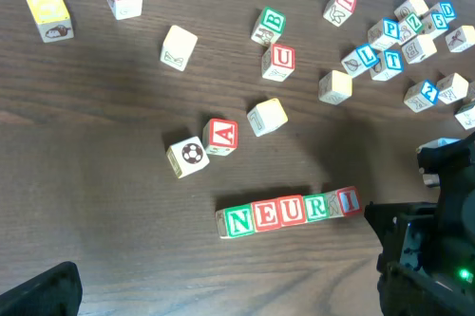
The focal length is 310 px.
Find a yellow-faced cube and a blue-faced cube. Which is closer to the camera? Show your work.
Yellow-faced cube: at (335, 82), depth ≈ 38.6 cm
Blue-faced cube: at (389, 67), depth ≈ 42.5 cm
Depths: 38.6 < 42.5
Closer: yellow-faced cube
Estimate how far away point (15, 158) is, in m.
0.279
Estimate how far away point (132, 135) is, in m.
0.319
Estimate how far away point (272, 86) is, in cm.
38.9
